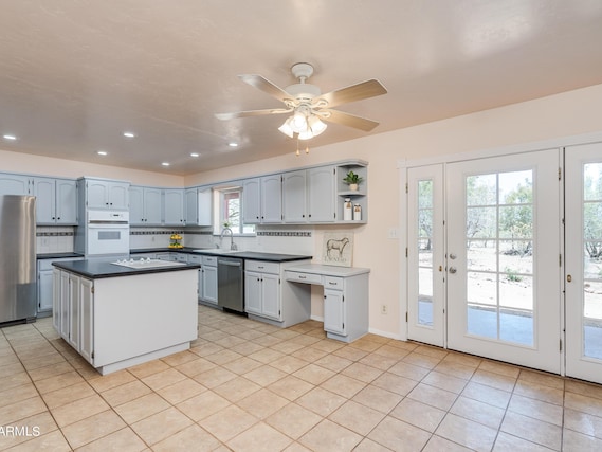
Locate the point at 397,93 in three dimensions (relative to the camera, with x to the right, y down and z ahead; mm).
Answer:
(812, -1113, 2732)

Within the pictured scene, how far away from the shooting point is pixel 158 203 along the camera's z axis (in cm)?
630

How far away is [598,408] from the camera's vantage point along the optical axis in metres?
2.31

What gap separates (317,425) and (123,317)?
196 centimetres

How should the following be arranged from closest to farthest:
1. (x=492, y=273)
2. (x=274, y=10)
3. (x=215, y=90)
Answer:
1. (x=274, y=10)
2. (x=215, y=90)
3. (x=492, y=273)

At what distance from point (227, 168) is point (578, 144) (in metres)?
4.92

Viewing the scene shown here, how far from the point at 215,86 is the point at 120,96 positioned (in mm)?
897

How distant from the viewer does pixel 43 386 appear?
263 centimetres

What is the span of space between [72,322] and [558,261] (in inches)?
179

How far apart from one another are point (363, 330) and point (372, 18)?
10.5ft

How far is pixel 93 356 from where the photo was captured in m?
2.80

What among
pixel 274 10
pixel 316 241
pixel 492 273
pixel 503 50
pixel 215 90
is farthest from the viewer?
pixel 316 241

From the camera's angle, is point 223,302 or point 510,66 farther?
point 223,302

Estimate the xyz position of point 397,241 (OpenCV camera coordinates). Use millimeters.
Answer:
(1116, 183, 3754)

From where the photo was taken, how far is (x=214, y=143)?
14.2 feet

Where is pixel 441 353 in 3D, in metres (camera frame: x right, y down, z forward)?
(1.45, 1.31, 3.35)

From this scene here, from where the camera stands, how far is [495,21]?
5.89 ft

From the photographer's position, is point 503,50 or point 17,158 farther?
point 17,158

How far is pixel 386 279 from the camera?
3848 mm

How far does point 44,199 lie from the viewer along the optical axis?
4.95 m

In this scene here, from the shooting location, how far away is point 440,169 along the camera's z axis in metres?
3.42

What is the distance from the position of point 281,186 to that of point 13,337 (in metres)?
3.71
